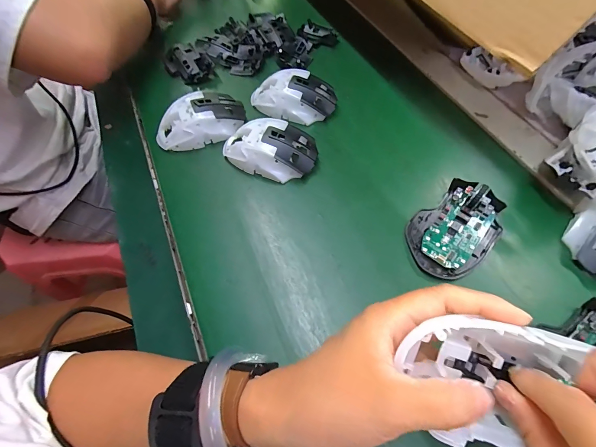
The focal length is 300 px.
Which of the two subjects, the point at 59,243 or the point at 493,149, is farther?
the point at 59,243

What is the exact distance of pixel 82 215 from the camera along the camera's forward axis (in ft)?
1.824

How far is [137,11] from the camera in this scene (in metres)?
0.421

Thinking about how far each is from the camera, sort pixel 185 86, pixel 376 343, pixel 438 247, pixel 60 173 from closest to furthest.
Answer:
pixel 376 343, pixel 438 247, pixel 185 86, pixel 60 173

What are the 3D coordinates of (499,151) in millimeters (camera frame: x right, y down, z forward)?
(241, -86, 363)

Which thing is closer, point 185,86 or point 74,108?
point 185,86

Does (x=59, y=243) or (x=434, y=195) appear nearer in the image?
(x=434, y=195)

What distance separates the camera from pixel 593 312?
10.09 inches

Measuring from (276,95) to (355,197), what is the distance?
0.544 feet

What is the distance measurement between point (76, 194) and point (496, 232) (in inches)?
24.42

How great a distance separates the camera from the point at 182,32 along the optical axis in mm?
517

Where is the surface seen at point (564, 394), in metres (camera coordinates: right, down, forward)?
(0.117, 0.075, 0.133)

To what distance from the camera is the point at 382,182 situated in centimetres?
35.6

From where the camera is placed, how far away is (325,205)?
0.339 meters

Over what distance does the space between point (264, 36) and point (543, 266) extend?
47.3 cm

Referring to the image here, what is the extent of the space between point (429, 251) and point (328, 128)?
196 mm

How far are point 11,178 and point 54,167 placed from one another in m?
0.056

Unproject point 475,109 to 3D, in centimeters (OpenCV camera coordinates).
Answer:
(23.1, -14.8, 39.5)

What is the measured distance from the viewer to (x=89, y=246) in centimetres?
69.4

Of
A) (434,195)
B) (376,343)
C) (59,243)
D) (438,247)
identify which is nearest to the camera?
(376,343)

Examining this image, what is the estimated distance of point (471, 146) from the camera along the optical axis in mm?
372

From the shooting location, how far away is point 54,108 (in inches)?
19.16

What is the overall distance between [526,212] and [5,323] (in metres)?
0.962
